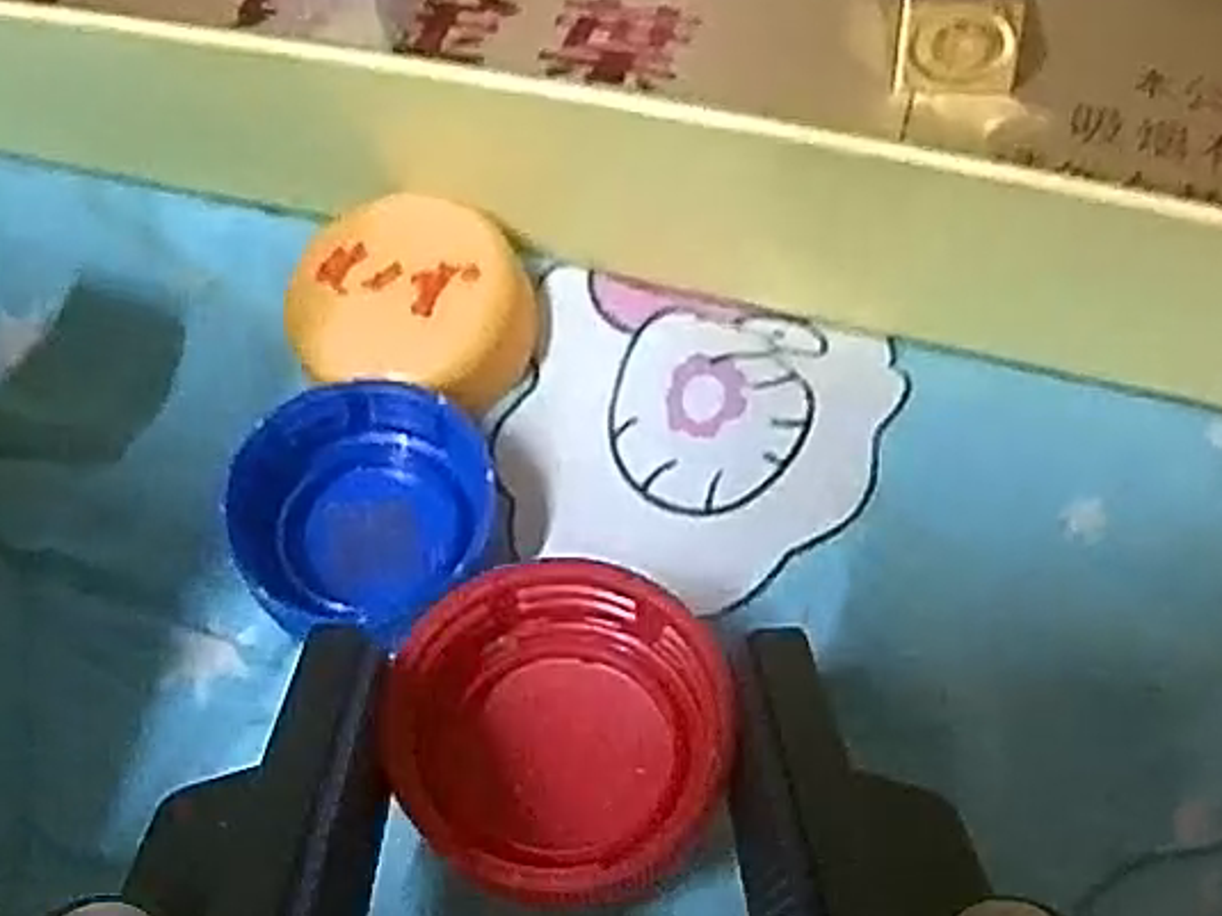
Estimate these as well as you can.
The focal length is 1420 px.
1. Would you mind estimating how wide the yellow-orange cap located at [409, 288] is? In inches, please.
Approximately 1.2 in.
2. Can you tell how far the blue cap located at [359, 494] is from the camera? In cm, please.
Approximately 16.1 cm.
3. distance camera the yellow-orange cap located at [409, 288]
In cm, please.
Approximately 16.7 cm.
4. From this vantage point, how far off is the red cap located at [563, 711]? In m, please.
Approximately 0.124 m.
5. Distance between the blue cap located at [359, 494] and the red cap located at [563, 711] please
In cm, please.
Approximately 4.6 cm.
